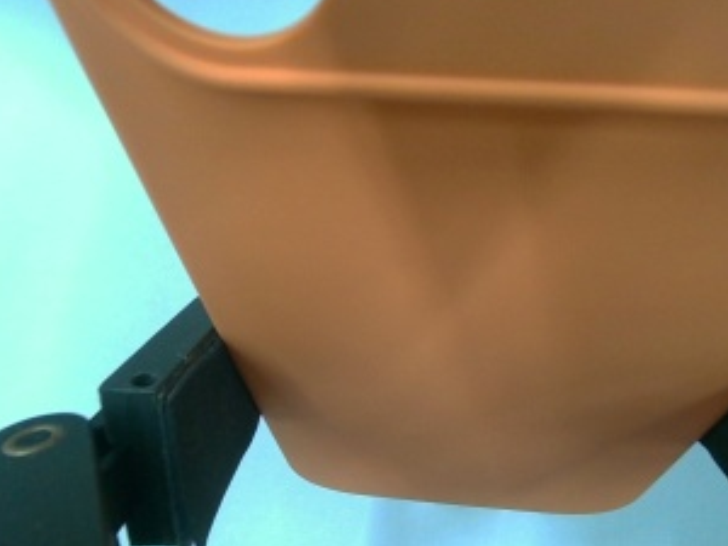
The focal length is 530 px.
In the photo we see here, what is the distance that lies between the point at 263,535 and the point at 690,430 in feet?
0.438

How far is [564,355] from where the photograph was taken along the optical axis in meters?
0.061

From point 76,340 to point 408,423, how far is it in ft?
0.522

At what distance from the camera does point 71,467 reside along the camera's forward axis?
0.188 ft

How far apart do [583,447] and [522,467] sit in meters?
0.012

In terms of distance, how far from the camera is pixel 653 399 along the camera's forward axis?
65mm

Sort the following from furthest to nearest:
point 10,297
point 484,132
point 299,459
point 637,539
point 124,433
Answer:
point 10,297
point 637,539
point 299,459
point 124,433
point 484,132

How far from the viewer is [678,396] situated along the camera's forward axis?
2.54 inches

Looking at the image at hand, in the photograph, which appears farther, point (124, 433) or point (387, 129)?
point (124, 433)

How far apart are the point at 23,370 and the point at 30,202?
6.5 cm

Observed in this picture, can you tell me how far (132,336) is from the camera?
19.1cm

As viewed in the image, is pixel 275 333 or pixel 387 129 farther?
pixel 275 333

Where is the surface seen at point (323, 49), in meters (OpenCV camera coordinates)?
(-0.003, -0.016, 0.037)

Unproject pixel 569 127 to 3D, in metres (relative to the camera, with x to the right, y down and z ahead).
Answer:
(0.015, -0.011, 0.038)

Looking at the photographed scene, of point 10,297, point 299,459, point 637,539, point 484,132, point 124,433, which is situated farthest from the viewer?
point 10,297

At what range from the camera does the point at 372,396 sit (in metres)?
0.074

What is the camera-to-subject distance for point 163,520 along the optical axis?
67mm

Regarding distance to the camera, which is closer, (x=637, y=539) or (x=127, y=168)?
(x=637, y=539)

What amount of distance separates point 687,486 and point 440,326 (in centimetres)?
12.7

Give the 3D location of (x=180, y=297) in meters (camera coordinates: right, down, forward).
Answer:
(-0.064, 0.009, 0.190)

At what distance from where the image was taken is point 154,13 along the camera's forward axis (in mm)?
38

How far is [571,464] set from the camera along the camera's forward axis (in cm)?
8.4

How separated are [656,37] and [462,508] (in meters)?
0.147
